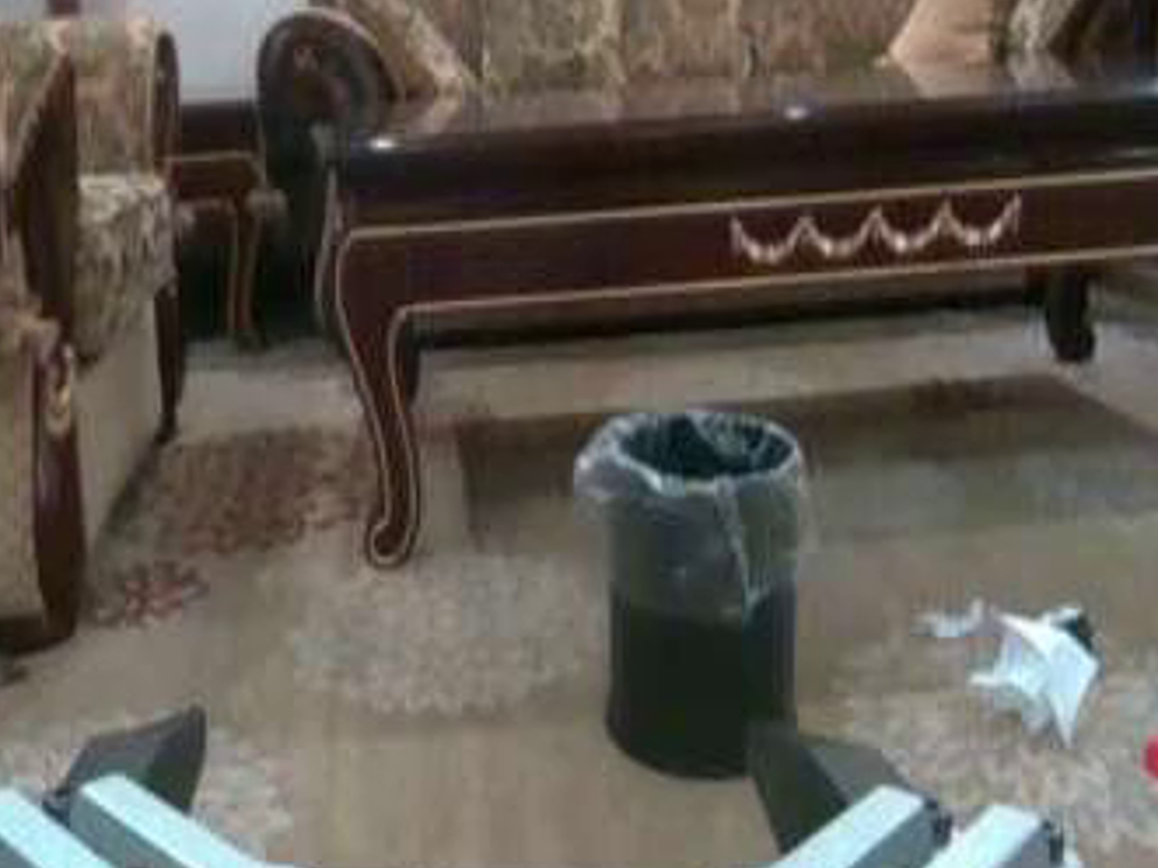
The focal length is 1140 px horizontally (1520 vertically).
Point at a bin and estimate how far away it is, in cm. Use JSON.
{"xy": [694, 586], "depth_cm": 119.8}
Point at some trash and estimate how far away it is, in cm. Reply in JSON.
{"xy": [1075, 677], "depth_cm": 125.2}
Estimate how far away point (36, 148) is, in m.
1.492
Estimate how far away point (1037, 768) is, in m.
1.206
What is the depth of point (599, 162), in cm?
168.2
